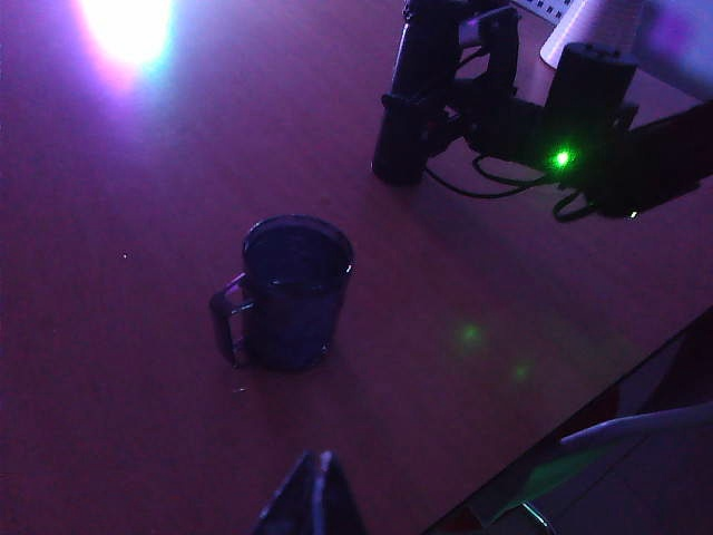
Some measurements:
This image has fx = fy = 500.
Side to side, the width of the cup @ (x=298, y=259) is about 8cm.
